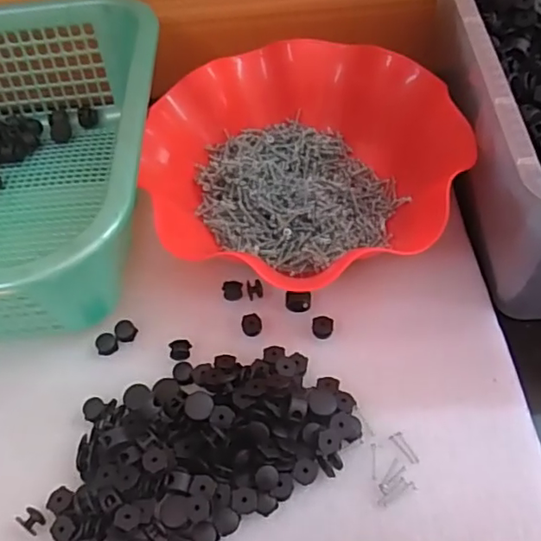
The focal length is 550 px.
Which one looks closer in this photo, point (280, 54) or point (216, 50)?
point (280, 54)

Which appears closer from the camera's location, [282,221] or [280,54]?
[282,221]

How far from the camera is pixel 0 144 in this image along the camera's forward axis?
1.551 ft

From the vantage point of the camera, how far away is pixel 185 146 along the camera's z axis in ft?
1.423

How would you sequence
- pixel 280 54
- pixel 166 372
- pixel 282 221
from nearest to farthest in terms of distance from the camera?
1. pixel 166 372
2. pixel 282 221
3. pixel 280 54

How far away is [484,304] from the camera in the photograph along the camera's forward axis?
0.363 meters

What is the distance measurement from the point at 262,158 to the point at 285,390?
0.188m

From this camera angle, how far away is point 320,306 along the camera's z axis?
14.55 inches

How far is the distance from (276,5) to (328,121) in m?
0.119

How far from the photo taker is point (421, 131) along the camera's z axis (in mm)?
395

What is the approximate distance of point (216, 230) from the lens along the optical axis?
39.1cm

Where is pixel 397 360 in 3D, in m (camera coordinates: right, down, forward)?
(0.080, 0.057, 0.348)

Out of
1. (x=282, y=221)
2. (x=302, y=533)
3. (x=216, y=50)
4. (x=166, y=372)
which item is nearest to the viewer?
(x=302, y=533)

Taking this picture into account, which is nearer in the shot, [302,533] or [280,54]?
[302,533]

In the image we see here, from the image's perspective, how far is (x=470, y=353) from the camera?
1.133 ft

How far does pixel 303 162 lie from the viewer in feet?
1.406

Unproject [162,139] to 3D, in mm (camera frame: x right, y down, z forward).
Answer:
(-83, -101, 428)

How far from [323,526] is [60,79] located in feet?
1.386

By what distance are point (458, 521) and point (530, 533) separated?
36 millimetres

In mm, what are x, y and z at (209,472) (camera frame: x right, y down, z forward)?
(-33, 110, 303)

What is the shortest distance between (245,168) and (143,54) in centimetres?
10.7

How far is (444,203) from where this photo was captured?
0.328 m

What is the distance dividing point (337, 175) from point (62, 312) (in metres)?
0.224
